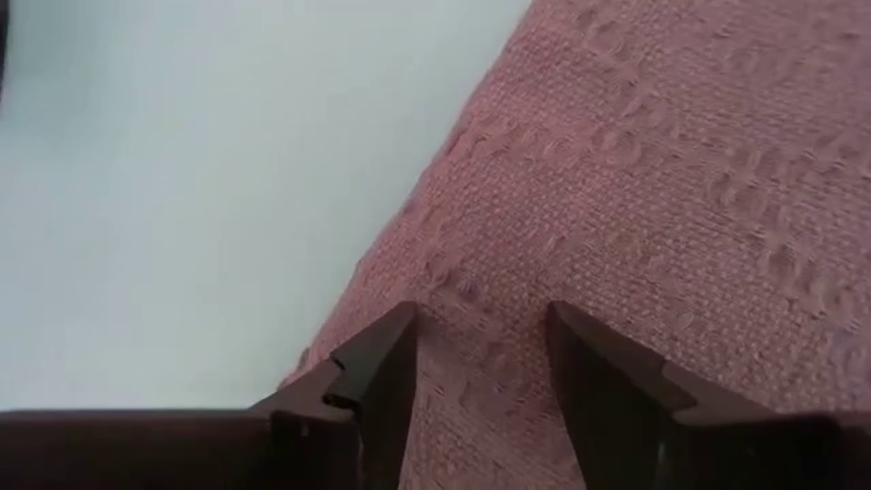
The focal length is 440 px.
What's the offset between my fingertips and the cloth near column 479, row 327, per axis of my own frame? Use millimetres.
left: 0 millimeters, then down: 5 millimeters, then forward: 6 millimeters

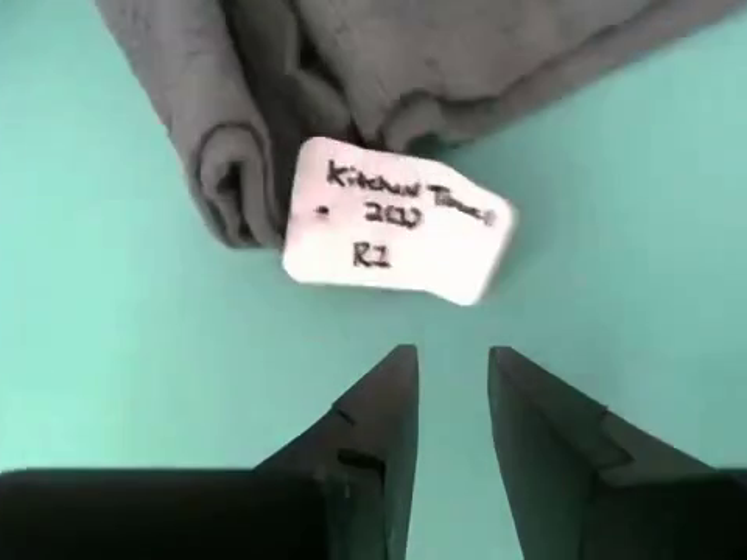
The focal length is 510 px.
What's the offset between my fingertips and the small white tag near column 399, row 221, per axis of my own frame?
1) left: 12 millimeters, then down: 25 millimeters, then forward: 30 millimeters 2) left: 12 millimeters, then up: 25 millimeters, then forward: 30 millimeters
2

